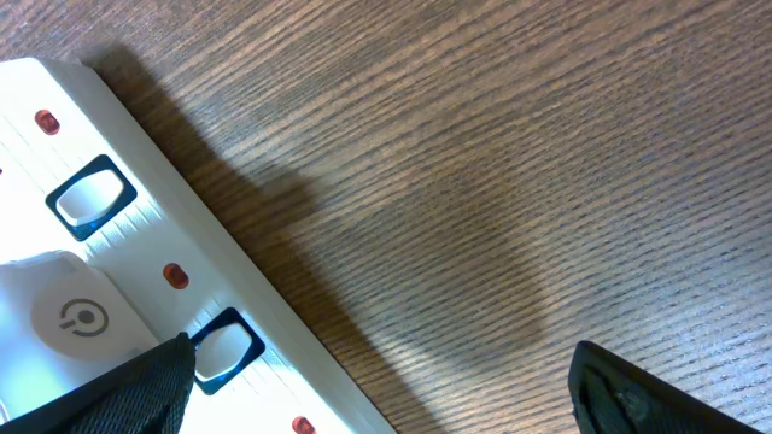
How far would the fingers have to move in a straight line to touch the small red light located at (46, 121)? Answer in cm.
11.2
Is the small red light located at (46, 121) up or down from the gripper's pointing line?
up
